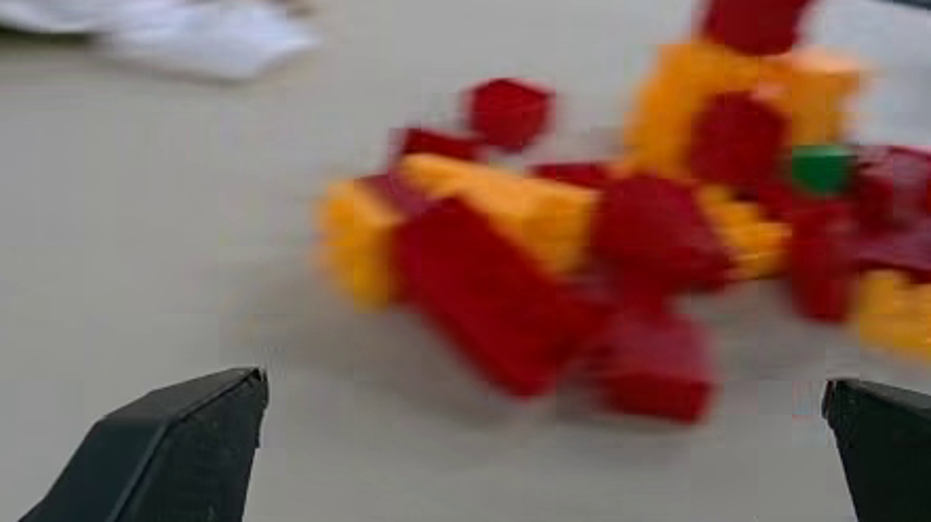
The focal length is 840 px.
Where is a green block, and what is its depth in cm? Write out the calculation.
Position in the image: (818, 169)
Edge pixels: (790, 171), (849, 171)
Size in the image = 849 - 790 = 59 px
Physical size ≈ 2.5 cm
Depth = focal length × physical size / size in the image = 840 × 2.5 / 59 = 35.6 cm
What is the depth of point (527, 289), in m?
0.25
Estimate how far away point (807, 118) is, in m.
0.34
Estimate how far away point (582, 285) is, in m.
0.28
